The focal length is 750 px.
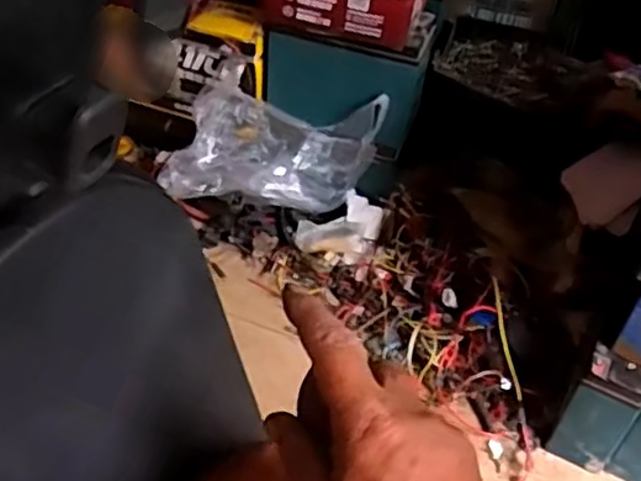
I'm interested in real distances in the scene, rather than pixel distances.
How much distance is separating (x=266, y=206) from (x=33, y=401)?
0.839 meters

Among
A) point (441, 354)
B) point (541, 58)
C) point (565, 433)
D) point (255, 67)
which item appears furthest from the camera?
point (541, 58)

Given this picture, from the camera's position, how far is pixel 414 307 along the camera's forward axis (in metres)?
1.103

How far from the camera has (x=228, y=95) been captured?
1.163 m

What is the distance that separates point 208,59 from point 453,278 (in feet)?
1.669

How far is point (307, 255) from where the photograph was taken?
118.2 cm

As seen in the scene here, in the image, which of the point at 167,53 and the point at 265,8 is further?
the point at 167,53

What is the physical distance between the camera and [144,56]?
1.168 m

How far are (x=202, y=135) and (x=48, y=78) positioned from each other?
89.4cm

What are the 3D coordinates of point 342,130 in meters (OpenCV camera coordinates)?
(0.033, -0.169, 1.141)

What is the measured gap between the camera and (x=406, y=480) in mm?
304

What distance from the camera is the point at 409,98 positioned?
3.670ft

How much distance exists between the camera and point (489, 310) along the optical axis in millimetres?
1008

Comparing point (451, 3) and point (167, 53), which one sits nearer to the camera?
point (167, 53)

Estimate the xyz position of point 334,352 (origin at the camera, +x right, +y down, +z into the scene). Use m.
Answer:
(0.006, 0.051, 0.338)

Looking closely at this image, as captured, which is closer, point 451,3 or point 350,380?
point 350,380

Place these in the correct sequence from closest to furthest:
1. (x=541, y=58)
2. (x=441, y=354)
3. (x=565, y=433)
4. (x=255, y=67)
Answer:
(x=565, y=433), (x=441, y=354), (x=255, y=67), (x=541, y=58)

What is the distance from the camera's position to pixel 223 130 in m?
1.175

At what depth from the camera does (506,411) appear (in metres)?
1.009

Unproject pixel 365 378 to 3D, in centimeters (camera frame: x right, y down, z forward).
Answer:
(2.0, 6.1, 33.1)

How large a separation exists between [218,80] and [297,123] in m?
0.141

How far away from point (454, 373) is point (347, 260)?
257 millimetres

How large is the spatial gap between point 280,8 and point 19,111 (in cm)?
83.3
